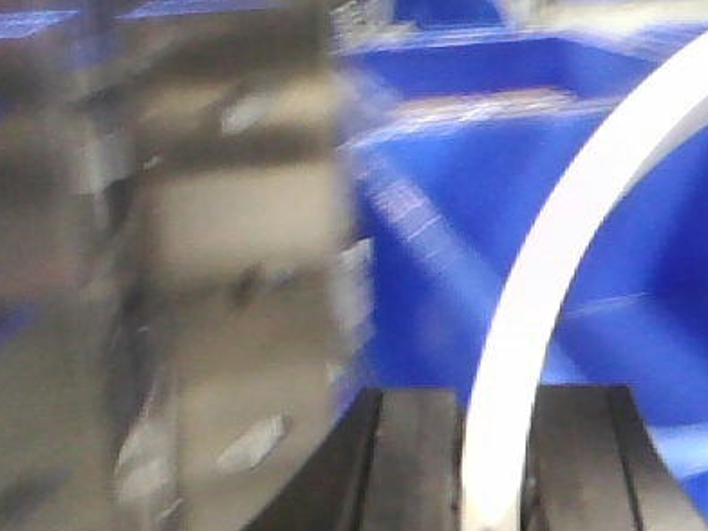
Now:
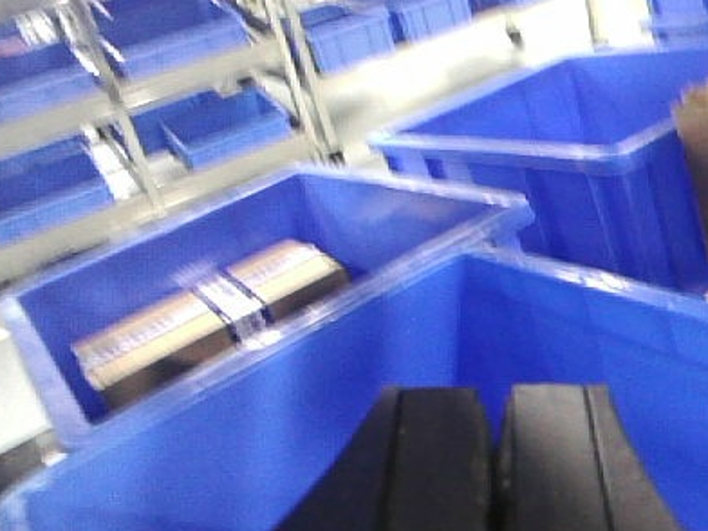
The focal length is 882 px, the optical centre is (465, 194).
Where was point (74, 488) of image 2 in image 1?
[400, 154]
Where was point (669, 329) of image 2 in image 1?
out of view
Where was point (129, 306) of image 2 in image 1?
[400, 94]
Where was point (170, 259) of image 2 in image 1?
[443, 68]
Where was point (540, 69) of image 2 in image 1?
out of view
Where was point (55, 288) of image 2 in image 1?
[352, 56]
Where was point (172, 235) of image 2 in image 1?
[451, 49]
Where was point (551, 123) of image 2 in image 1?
out of view
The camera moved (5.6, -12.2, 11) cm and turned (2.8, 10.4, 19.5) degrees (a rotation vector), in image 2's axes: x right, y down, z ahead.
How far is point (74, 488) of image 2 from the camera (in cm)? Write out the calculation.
Same point in image 1: (400, 154)
Lens distortion: small
Corrected for the turn = (400, 154) rotated by (-2.8, -10.4, -19.5) degrees = (236, 248)
Disparity in y = 248 - 488 = -240 px
Pixels from centre = 248 - 194 = 54 px
Depth = (focal length · move down - pixels from centre · move ahead) / disparity = (882 · (-12.2) - 54 · 11) / (-240) = (-10760.4 - 594) / (-240) = -11354.4 / (-240) = 47.3 cm
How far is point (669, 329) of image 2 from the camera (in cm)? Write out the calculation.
Same point in image 1: out of view, so can't triangulate
Estimated depth ≈ 46.3 cm
